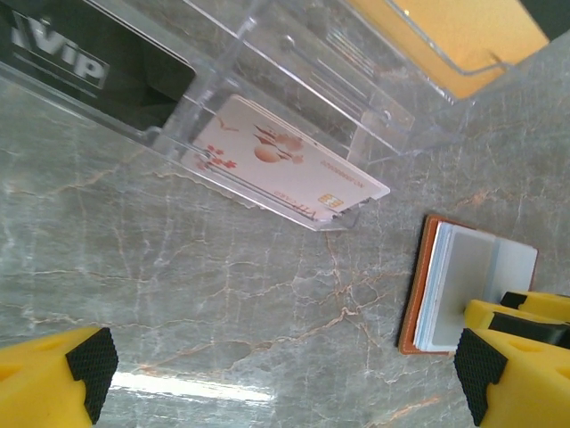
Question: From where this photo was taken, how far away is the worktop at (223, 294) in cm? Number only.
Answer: 19

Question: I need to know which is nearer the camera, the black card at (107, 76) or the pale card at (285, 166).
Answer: black card

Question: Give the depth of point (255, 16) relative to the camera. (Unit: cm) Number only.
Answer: 19

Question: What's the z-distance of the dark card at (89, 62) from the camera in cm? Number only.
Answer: 12

